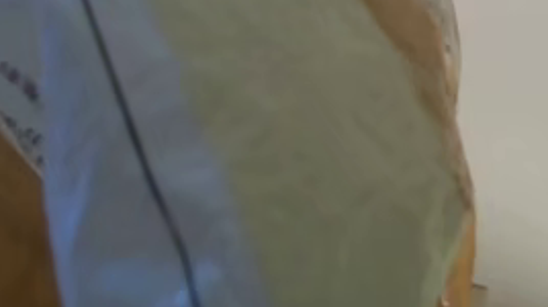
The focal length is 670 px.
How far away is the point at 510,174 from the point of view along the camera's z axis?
1.265 ft

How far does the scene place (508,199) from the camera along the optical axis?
41.3 cm

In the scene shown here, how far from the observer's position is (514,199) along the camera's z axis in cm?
41.2

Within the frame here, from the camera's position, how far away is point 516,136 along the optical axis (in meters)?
0.35

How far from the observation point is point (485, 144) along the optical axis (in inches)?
14.10
